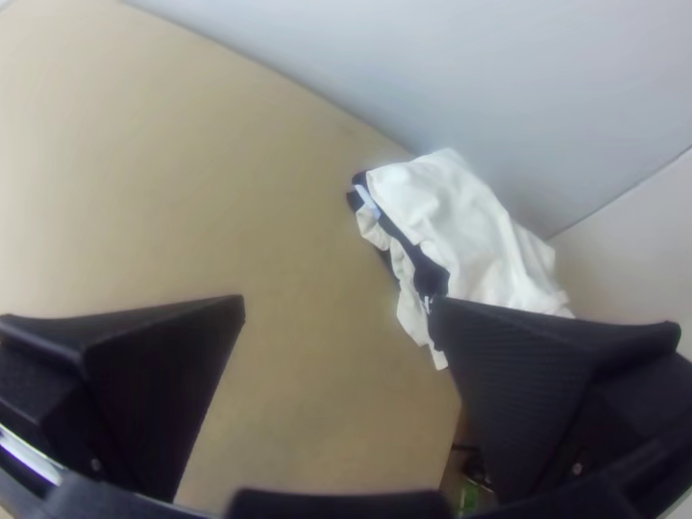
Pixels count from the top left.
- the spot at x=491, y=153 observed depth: 62.6 cm.
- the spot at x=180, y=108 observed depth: 39.2 cm.
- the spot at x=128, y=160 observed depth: 33.7 cm.
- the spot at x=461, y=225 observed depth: 33.5 cm.
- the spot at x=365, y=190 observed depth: 39.4 cm.
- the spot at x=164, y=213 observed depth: 34.3 cm.
